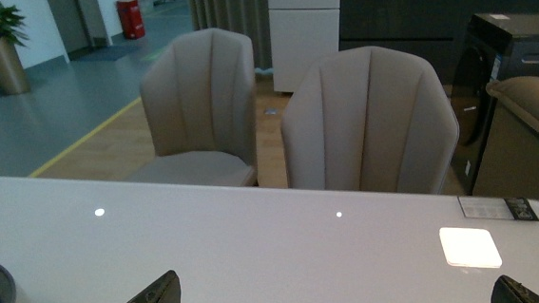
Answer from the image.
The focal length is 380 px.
side-to-side offset of the lid at (7, 283) from fingertips
Measure in m. Answer: left 0.312 meters
How far is the lid at (7, 283) in front of your fingers, counting only the gripper's forward direction (m)? Answer: roughly 0.213 meters
